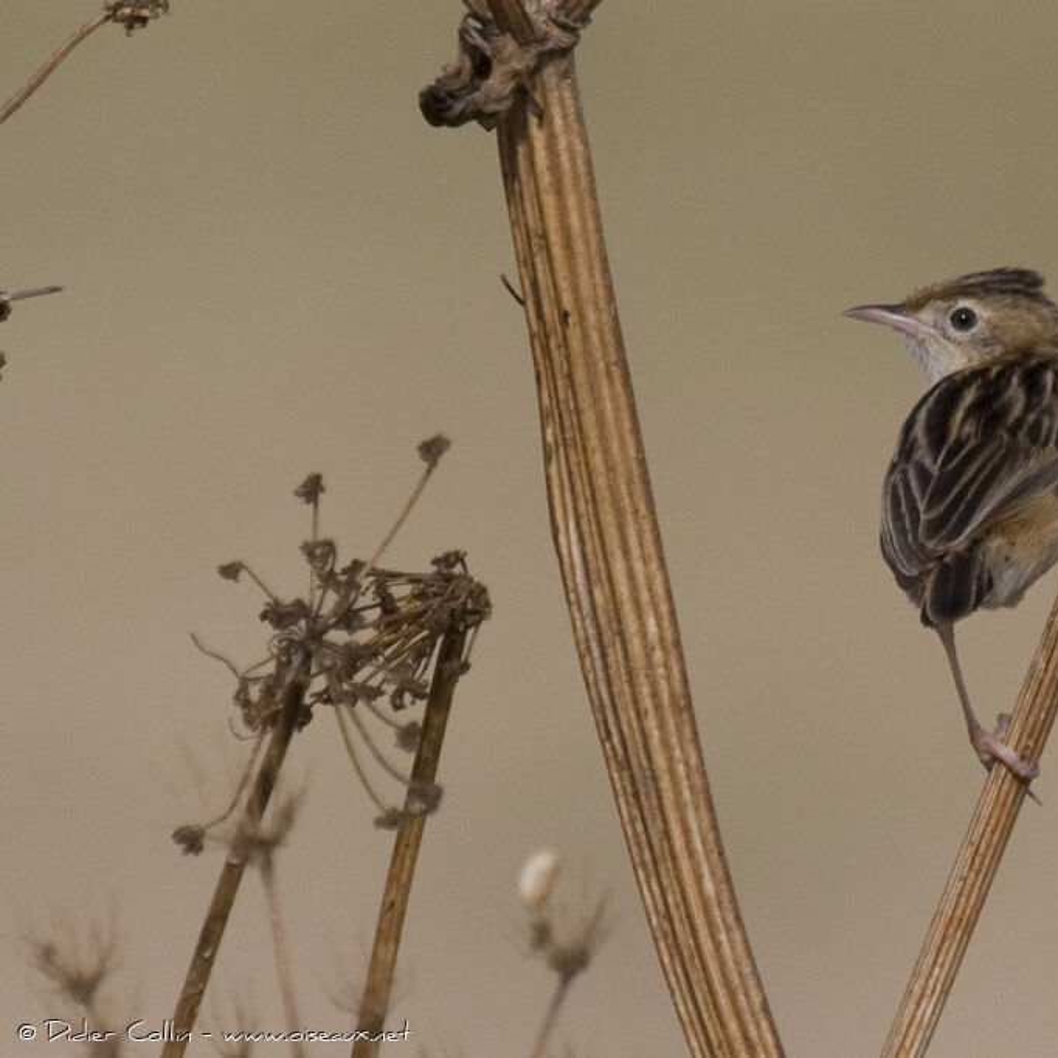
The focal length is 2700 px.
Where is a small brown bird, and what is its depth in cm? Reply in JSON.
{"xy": [987, 459], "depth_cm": 34.7}
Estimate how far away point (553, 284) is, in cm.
20.8
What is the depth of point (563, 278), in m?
0.21
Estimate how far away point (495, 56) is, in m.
0.21
